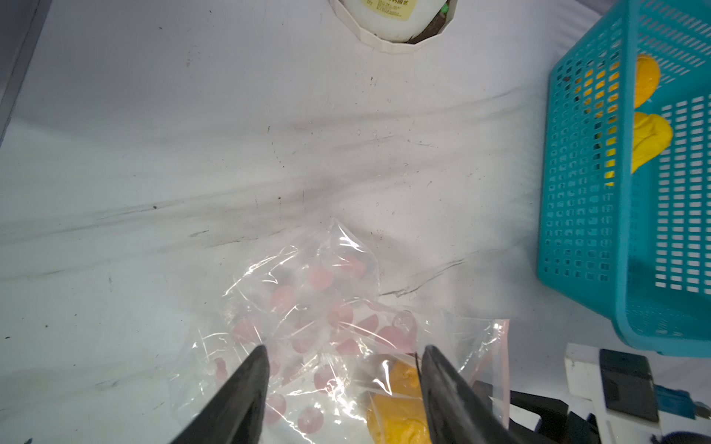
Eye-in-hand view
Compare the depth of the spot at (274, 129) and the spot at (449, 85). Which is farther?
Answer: The spot at (449, 85).
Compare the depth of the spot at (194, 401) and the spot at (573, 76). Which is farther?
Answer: The spot at (573, 76).
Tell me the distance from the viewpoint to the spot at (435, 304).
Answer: 288mm.
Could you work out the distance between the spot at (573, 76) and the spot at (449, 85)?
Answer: 151mm.
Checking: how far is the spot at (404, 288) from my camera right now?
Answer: 279mm.
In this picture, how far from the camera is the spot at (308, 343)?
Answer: 255mm.
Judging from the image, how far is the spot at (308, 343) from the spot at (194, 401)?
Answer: 113mm.
